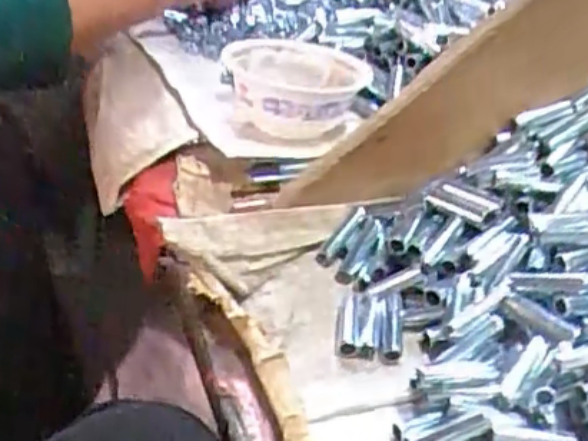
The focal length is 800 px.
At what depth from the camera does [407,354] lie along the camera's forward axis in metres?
0.472

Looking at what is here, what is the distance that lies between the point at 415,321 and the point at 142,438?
0.573 feet

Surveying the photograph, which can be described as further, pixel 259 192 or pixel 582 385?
pixel 259 192

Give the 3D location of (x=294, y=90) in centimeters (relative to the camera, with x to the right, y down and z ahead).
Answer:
(0.0, -9.0, 55.9)

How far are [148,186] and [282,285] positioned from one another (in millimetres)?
129

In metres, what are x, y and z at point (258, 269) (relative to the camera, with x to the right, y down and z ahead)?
(-0.022, 0.031, 0.502)

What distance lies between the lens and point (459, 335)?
1.476ft

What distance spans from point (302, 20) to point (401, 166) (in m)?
0.228

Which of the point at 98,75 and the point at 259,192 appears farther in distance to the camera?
the point at 98,75

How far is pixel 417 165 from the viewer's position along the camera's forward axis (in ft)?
1.838

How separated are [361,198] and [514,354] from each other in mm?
162

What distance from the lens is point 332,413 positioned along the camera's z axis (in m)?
0.437

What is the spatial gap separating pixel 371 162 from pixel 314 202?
48 millimetres

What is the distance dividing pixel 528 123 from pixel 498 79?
0.122ft

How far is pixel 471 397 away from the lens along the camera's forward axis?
1.405ft

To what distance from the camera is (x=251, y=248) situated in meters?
0.509

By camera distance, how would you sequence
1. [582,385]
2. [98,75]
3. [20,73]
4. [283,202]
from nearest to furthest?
[582,385] → [283,202] → [20,73] → [98,75]

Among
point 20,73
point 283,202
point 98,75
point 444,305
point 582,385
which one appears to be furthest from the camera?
point 98,75

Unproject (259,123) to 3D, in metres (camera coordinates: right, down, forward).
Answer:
(-0.025, -0.072, 0.597)

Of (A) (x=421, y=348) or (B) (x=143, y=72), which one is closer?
(A) (x=421, y=348)

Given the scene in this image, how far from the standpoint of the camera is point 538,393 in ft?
1.372

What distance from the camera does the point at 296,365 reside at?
45.4cm

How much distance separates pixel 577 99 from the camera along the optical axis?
0.536m
